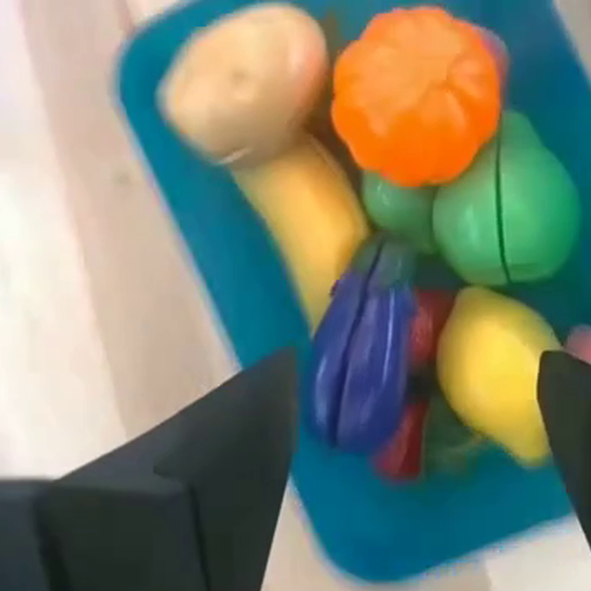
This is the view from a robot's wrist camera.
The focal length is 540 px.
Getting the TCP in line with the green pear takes 34 millimeters to the right and 22 millimeters up.
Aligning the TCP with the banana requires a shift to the left.
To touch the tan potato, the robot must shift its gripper 47 millimeters to the left, 59 millimeters up and 79 millimeters forward.
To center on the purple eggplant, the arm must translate left.
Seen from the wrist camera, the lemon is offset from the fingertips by 31 millimeters to the right.
